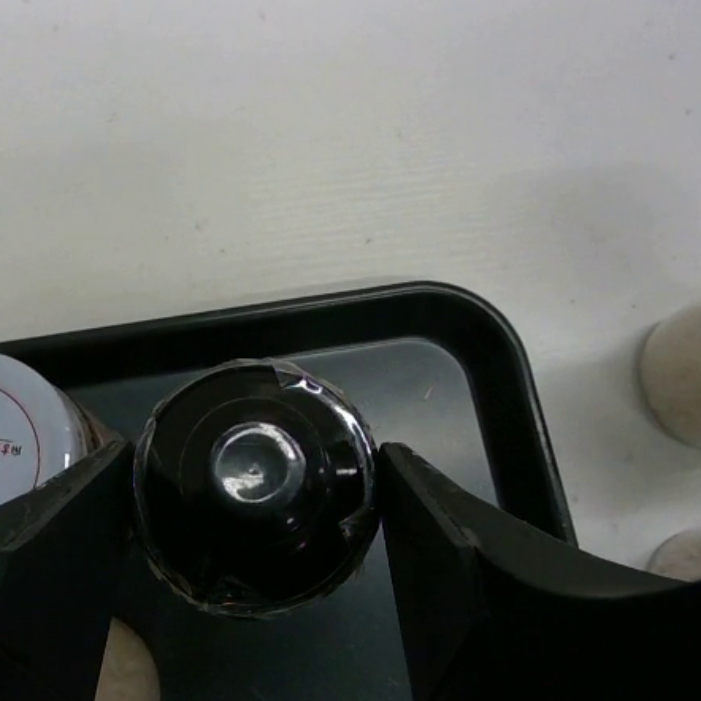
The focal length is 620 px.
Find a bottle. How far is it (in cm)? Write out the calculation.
Pixel: (257, 519)
Edge pixels: (247, 361), (263, 615)
Size in pixels = sqrt((263 - 247)**2 + (615 - 361)**2) = 255 px
Actual size ~ 5.6 cm
Distance = focal length * actual size / size in pixels = 620 * 5.6 / 255 = 13.6 cm
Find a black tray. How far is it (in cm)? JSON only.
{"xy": [310, 682], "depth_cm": 23.1}
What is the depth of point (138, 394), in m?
0.254
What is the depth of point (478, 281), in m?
0.273
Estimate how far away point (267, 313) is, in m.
0.240
